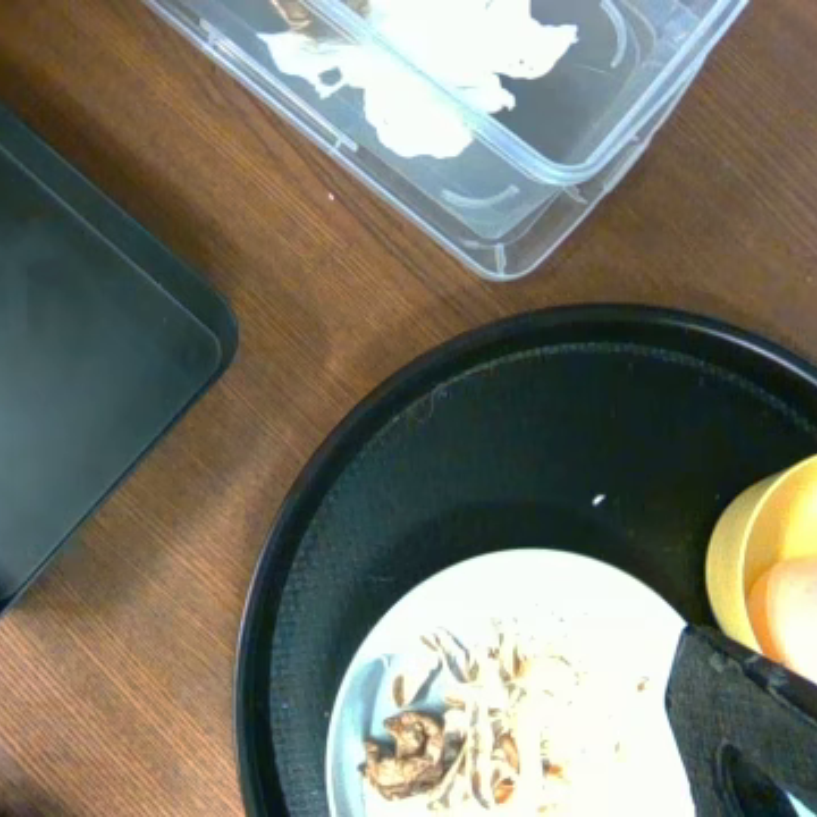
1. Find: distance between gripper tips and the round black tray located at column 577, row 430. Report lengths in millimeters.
300 mm
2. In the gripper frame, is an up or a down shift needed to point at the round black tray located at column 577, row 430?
down
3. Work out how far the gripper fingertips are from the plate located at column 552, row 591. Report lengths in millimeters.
278 mm
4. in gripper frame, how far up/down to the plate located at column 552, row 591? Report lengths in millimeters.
156 mm down
